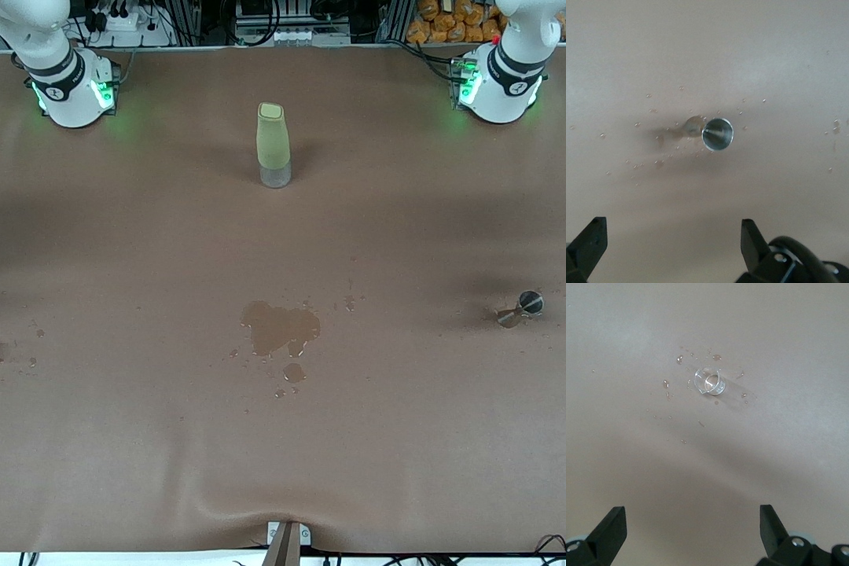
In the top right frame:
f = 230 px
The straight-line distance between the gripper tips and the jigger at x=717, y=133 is 20 cm.
